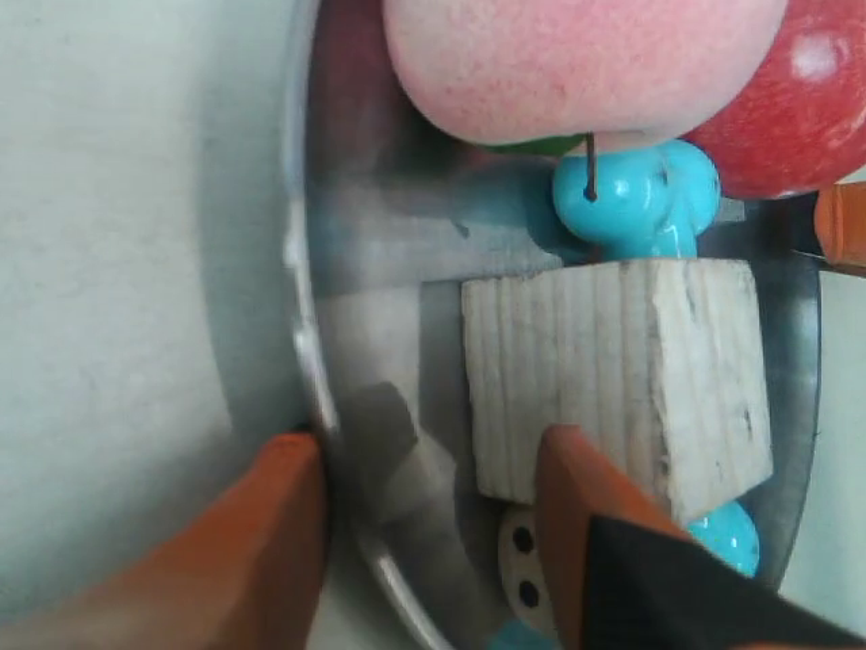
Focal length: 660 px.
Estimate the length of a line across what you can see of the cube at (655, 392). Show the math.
Actual size ~ 6.5 cm
Opposite edges: (472, 410), (764, 382)
Size in the image = sqrt((764 - 472)**2 + (410 - 382)**2) = 293 px
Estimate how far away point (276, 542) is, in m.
0.082
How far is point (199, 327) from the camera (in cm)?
11.0
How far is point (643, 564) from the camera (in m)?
0.075
